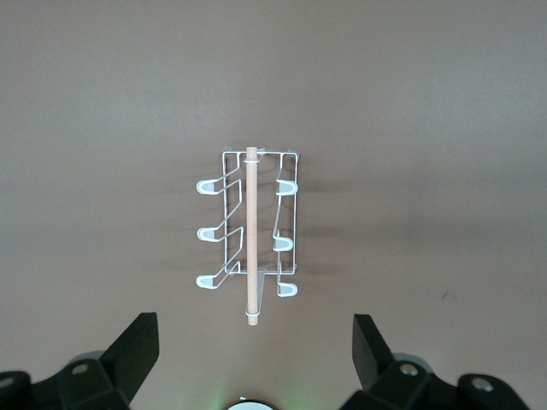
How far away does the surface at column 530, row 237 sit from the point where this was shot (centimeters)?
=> Estimated at 61.1 cm.
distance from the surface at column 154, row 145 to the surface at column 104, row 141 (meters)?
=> 0.091 m or so.
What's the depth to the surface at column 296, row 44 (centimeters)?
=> Approximately 55.3 cm.
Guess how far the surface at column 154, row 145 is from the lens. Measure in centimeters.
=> Depth: 59.5 cm.
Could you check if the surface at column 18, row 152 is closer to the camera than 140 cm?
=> yes
